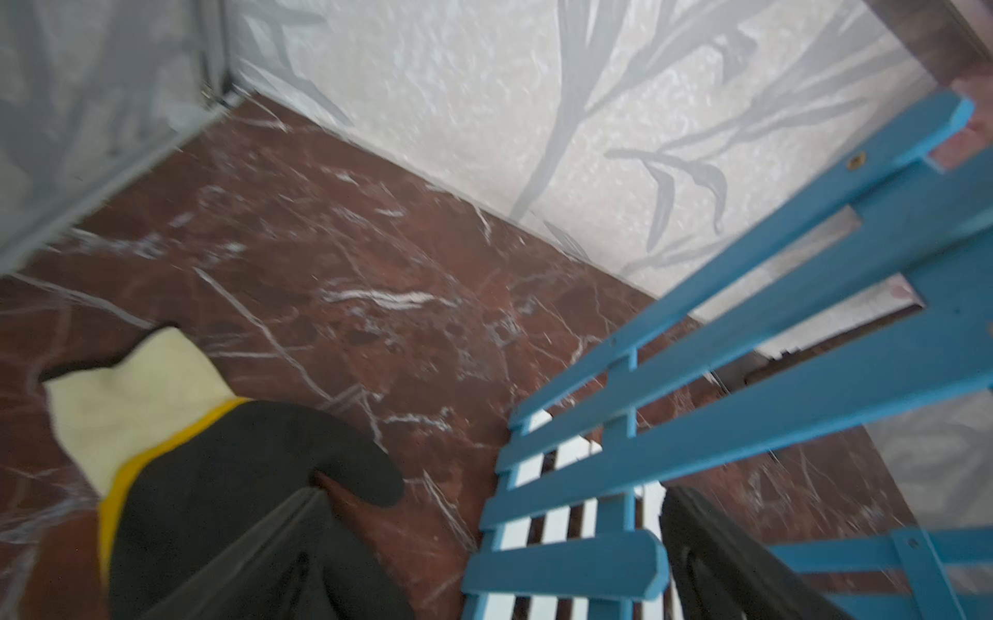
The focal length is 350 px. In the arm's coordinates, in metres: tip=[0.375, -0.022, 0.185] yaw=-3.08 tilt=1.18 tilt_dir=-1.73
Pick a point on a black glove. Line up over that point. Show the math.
Black glove: pixel (242, 483)
Going straight down, the gripper lands at: (369, 555)
Offset right in the image: about -0.077 m
Offset up in the image: about 0.029 m
Image right, in the arm's axes = (cos(yaw), sin(yaw)) = (cos(-3.08), sin(-3.08)) = (-0.998, -0.062)
Image up, in the arm's axes = (-sin(yaw), cos(yaw)) = (0.062, -0.998)
Move = offset right * image right + offset up * image up = -0.077 * (-0.998, -0.062) + 0.029 * (0.062, -0.998) = (0.079, -0.024) m
Goal = tip + move = (0.375, -0.022) + (0.079, -0.024) = (0.454, -0.046) m
Distance to move = sqrt(0.079^2 + (-0.024)^2) = 0.083 m
Lined up to begin with (within 0.02 m)? 0.083 >= 0.02, so no
